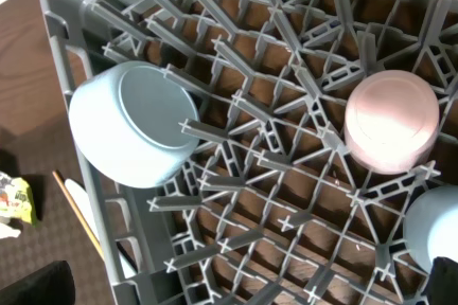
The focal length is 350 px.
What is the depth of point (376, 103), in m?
0.223
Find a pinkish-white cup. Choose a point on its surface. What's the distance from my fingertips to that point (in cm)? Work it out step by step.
Where the fingertips would meet: at (252, 288), depth ≈ 9.5 cm
Pinkish-white cup: at (391, 107), depth ≈ 21.9 cm
Forward = object depth − fingertip depth = 21.9 − 9.5 = 12.4 cm
Right of the fingertips ≈ 8.9 cm
Down from the fingertips ≈ -7.0 cm
Straight-line distance = √(forward² + right² + down²) = √(12.4² + 8.9² + (-7.0)²) = 16.8 cm
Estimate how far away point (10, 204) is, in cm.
45.6
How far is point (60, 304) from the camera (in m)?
0.082
